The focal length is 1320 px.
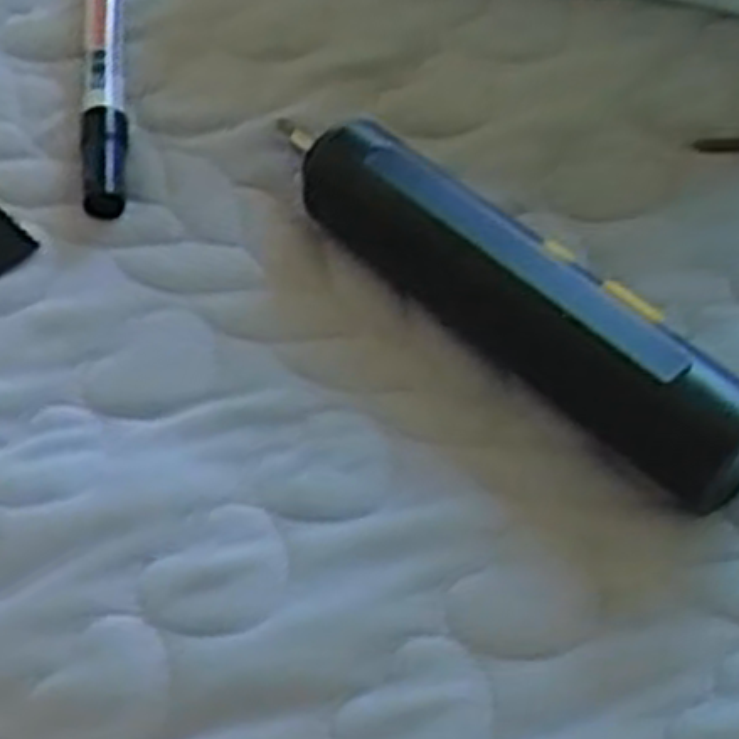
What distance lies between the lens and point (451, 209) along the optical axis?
1.284 ft

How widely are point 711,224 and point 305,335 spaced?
0.132m

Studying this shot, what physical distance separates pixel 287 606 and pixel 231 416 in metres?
0.065

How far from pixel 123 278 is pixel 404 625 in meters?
0.149

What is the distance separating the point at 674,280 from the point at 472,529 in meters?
0.104

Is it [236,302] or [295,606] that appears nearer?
[295,606]

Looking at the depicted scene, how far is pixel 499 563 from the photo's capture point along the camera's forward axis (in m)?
0.355

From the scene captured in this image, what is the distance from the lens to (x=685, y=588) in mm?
346

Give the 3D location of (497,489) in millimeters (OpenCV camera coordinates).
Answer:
(36, 34, 370)

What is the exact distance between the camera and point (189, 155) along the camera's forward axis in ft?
1.458

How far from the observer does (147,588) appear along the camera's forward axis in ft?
1.139

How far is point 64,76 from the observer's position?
18.22 inches

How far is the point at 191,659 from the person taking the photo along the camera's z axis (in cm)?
33.8

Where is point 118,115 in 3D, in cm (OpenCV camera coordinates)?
(-8.2, -8.3, 44.1)

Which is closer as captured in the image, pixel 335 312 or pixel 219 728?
pixel 219 728

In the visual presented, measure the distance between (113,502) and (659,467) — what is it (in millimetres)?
151

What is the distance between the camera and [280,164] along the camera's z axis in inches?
17.13

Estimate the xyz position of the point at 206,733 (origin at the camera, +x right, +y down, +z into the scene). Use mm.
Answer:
(-41, 92, 330)

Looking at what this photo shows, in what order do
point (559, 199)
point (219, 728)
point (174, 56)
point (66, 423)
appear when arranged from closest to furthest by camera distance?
point (219, 728), point (66, 423), point (559, 199), point (174, 56)

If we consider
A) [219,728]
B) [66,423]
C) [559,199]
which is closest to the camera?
[219,728]

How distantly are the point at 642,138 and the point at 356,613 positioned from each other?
0.635 ft

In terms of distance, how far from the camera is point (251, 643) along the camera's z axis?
33.9 cm

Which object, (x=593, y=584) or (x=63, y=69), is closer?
(x=593, y=584)
